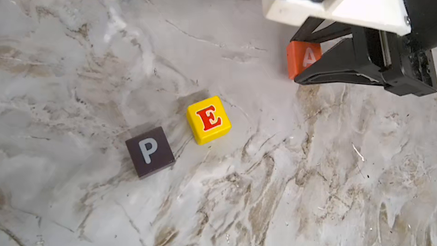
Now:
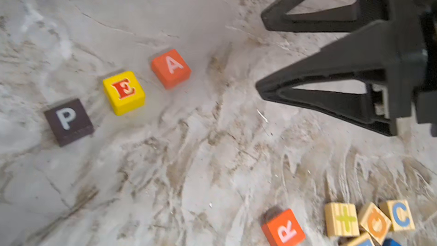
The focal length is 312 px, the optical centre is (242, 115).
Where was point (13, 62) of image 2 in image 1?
[95, 78]
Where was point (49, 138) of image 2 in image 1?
[129, 168]
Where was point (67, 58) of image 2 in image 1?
[149, 74]
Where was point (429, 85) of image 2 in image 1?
moved
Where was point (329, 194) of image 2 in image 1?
out of view
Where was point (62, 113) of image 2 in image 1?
[144, 144]
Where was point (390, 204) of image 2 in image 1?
out of view
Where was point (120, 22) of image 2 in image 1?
[204, 32]
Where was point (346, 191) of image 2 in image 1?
out of view
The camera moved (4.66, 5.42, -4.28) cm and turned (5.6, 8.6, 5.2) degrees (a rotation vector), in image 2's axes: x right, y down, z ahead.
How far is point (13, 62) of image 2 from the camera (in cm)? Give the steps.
Same point in image 1: (95, 78)
Lens distortion: small
Without the rotation = (95, 78) rotated by (-5.6, -8.6, -5.2) degrees = (32, 124)
Disparity in y = 124 − 62 = 62 px
Pixels from centre = 124 − 115 = 9 px
Depth = (focal length × move down − pixels from centre × move ahead) / disparity = (312 × 5.42 − 9 × (-4.28)) / 62 = (1691.04 − (-38.52)) / 62 = 1729.56 / 62 = 27.9 cm
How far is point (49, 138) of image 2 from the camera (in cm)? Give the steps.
Same point in image 1: (129, 168)
Lens distortion: small
Without the rotation = (129, 168) rotated by (-5.6, -8.6, -5.2) degrees = (76, 218)
Disparity in y = 218 − 138 = 80 px
Pixels from centre = 218 − 115 = 103 px
Depth = (focal length × move down − pixels from centre × move ahead) / disparity = (312 × 5.42 − 103 × (-4.28)) / 80 = (1691.04 − (-440.84)) / 80 = 2131.88 / 80 = 26.6 cm
